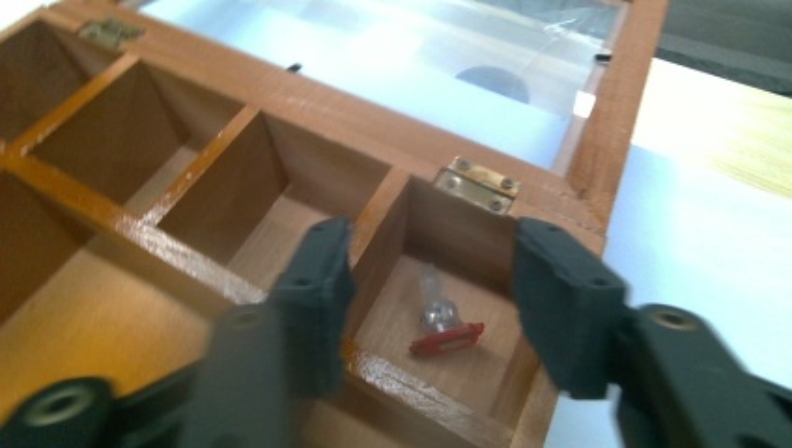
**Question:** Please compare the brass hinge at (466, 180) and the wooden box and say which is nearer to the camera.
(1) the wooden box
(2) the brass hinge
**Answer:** 2

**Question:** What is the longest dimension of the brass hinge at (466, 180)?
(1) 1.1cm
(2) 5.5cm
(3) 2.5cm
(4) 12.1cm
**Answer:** 3

